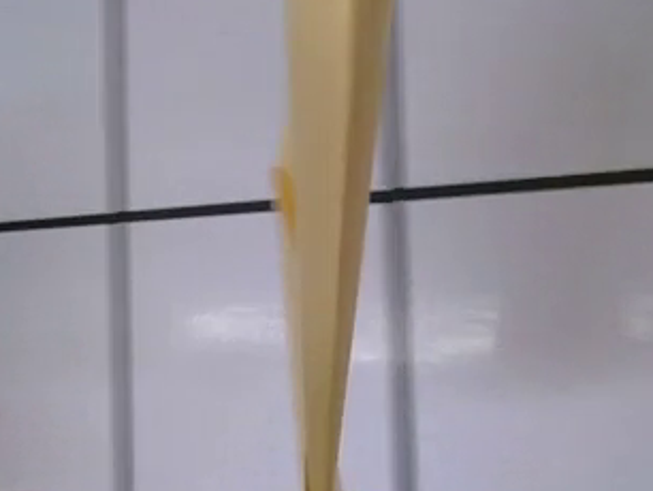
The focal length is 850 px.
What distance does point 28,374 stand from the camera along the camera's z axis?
0.989ft

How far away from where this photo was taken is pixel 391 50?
0.250m

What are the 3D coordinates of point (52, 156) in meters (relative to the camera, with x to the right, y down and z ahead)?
(-0.099, -0.032, 0.300)

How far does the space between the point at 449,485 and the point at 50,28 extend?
20.9cm

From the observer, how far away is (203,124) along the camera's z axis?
0.902ft

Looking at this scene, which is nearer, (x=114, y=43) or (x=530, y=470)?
(x=530, y=470)

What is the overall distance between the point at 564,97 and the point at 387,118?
5.1 centimetres

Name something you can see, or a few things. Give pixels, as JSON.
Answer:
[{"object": "folded paper", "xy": [340, 35]}]

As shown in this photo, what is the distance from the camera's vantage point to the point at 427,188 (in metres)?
0.245

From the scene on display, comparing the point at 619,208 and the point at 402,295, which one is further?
the point at 402,295

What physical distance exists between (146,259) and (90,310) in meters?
0.029

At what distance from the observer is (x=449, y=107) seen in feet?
0.795

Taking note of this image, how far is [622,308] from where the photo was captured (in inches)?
8.76

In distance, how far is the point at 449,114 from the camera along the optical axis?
0.242 m

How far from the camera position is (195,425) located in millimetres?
273

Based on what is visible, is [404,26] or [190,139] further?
[190,139]

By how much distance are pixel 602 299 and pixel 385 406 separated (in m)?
0.069

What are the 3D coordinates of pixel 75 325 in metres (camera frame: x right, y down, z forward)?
(-0.088, 0.028, 0.294)
